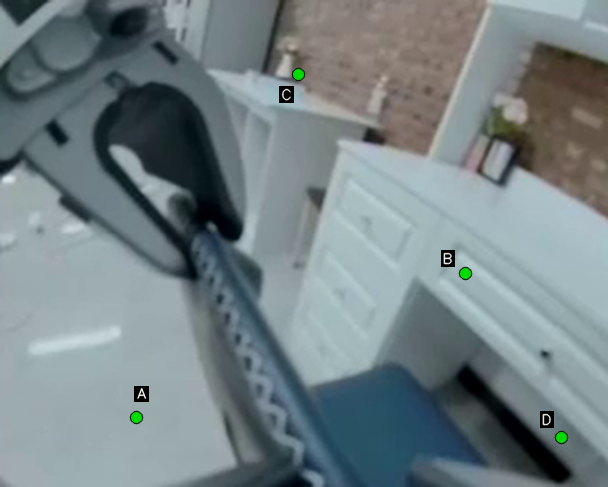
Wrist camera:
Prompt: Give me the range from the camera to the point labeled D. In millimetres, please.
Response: Somewhere near 843 millimeters.

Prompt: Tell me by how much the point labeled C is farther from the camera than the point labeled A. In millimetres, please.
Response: Close to 1493 millimeters.

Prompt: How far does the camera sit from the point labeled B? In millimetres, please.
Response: About 576 millimeters from the camera.

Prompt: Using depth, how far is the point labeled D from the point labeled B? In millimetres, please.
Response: That's roughly 874 millimeters.

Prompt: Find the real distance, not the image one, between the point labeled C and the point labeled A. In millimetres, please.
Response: Around 2261 millimeters, point to point.

